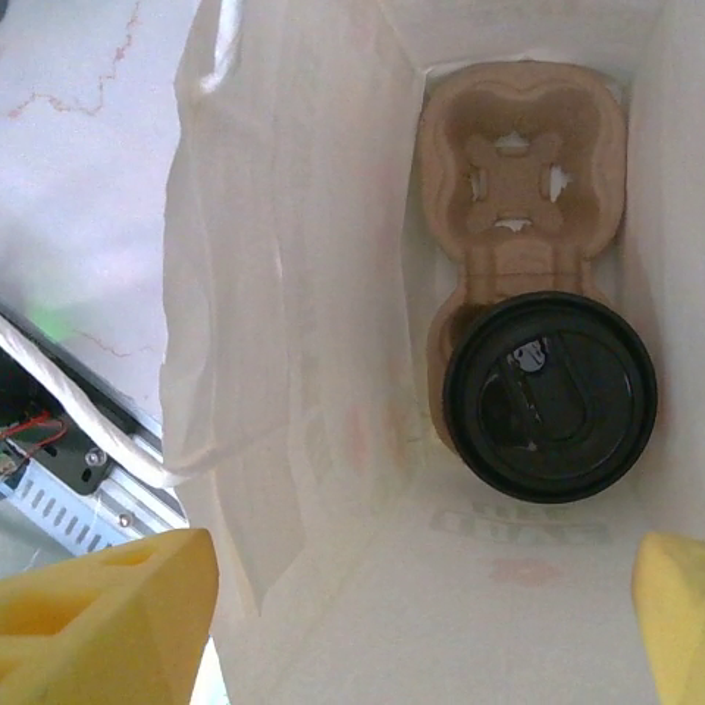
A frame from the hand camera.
If the gripper traveled in a straight line from the camera to each object, which trip would be longer, the pulp carrier or the takeout coffee?
Answer: the pulp carrier
From the middle of the image, which direction, left or right, should a sideways sweep go so that it reaches the border having never met the takeout coffee?
Answer: left
